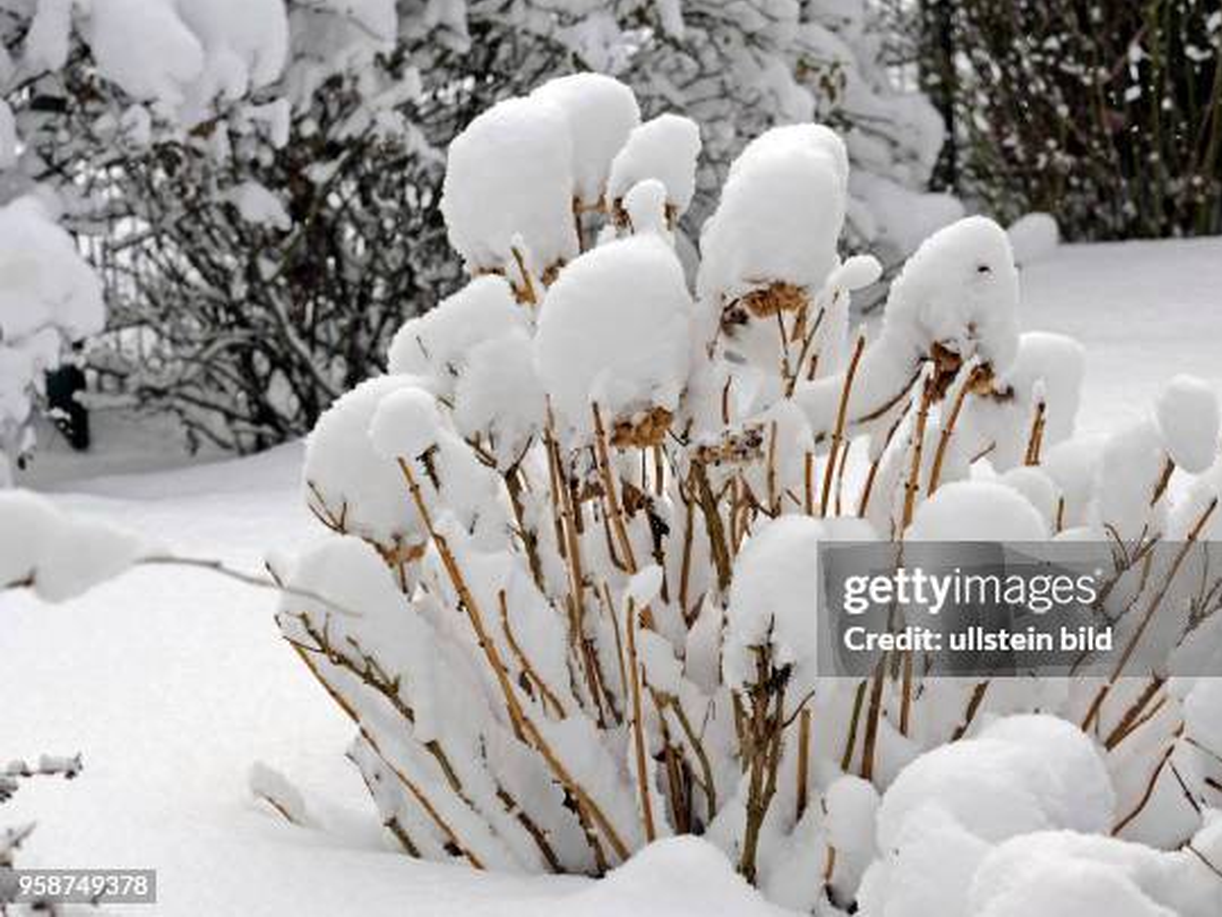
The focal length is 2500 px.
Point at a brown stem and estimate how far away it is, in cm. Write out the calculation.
Location: (639, 721)
Opposite edges: (627, 601), (650, 841)
Size in the image = √((650 - 627)² + (841 - 601)²) = 241 px
Real size ≈ 25.1 cm
Depth = focal length · real size / size in the image = 2500 · 25.1 / 241 = 260.4 cm
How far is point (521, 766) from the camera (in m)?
2.79
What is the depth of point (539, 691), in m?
2.76
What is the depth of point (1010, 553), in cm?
248.1
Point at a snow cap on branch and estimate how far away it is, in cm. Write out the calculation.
Location: (616, 333)
Opposite edges: (584, 426), (648, 236)
Size in the image = √((648 - 584)² + (426 - 236)²) = 200 px
Real size ≈ 19.9 cm
Depth = focal length · real size / size in the image = 2500 · 19.9 / 200 = 248.8 cm
